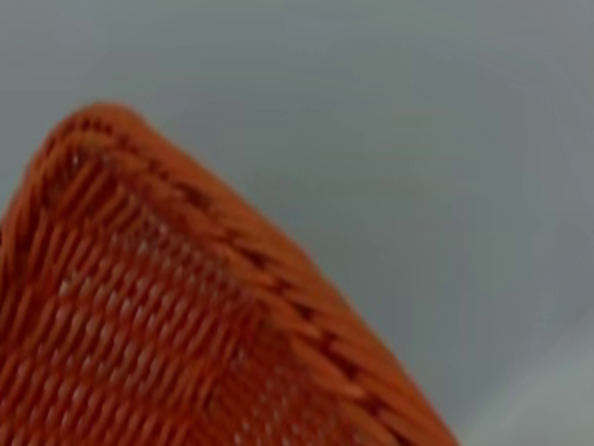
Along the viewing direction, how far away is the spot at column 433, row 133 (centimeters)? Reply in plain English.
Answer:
Along the camera's viewing axis, the spot at column 433, row 133 is 47.8 cm out.
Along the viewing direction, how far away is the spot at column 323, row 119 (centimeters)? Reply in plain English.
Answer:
Along the camera's viewing axis, the spot at column 323, row 119 is 46.9 cm out.
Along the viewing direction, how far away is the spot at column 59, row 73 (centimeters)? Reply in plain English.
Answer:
Along the camera's viewing axis, the spot at column 59, row 73 is 44.5 cm out.
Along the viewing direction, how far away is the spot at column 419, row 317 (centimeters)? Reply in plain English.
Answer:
Along the camera's viewing axis, the spot at column 419, row 317 is 53.4 cm out.
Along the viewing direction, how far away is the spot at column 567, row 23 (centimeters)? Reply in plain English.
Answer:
Along the camera's viewing axis, the spot at column 567, row 23 is 45.6 cm out.
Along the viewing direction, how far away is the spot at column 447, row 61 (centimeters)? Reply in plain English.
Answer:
Along the camera's viewing axis, the spot at column 447, row 61 is 46.0 cm out.
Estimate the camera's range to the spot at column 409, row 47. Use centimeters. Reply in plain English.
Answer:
The z-distance from the camera to the spot at column 409, row 47 is 45.4 cm.
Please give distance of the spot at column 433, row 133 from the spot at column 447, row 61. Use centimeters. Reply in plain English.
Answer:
The straight-line distance between the spot at column 433, row 133 and the spot at column 447, row 61 is 3.2 cm.
